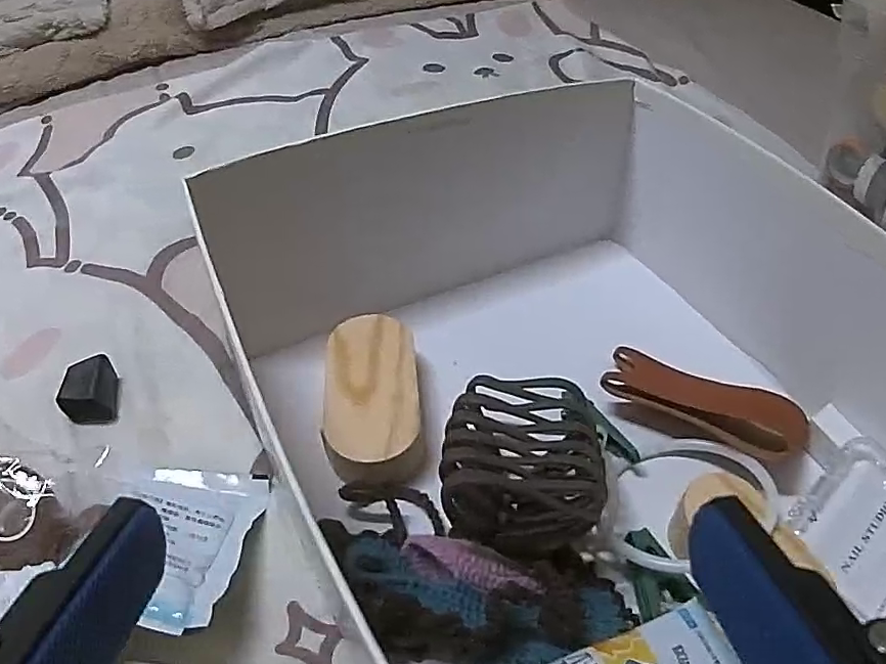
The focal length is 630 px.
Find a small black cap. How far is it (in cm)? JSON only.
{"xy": [88, 389], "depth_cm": 28.5}
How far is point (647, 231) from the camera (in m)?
0.371
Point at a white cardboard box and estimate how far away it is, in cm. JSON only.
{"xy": [428, 175], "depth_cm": 31.0}
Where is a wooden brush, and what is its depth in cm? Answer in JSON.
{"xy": [372, 389], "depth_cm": 28.4}
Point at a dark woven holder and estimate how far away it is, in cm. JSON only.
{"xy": [520, 461], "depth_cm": 21.4}
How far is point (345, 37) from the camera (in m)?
0.642
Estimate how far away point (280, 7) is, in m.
0.706
